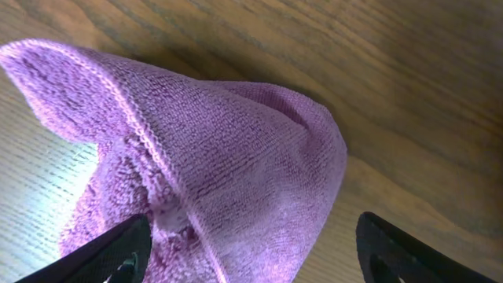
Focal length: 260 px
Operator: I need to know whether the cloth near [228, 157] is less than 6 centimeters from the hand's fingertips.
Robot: Yes
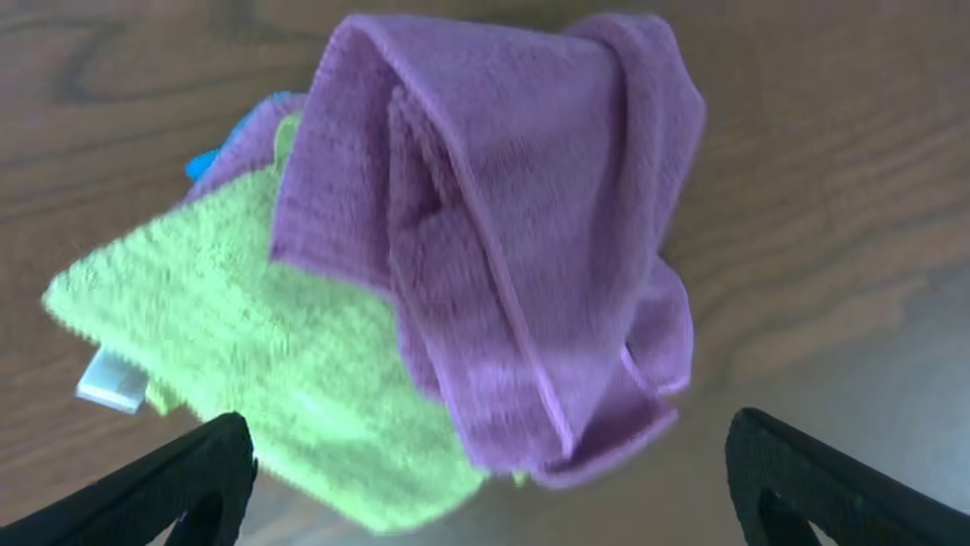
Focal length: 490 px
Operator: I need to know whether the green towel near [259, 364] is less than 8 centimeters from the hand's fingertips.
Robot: No
